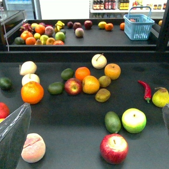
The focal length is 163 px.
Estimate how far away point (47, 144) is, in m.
0.540
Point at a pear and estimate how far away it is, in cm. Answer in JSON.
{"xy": [162, 97], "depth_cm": 67.4}
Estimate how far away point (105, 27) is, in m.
1.755
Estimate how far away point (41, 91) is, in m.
0.714
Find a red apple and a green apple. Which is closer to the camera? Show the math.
Red apple: pixel (114, 148), depth ≈ 45.4 cm
Green apple: pixel (133, 120), depth ≈ 55.9 cm
Compare the depths: 45.4 < 55.9
Closer to the camera: red apple
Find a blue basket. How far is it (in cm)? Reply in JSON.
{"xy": [139, 26], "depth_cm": 137.2}
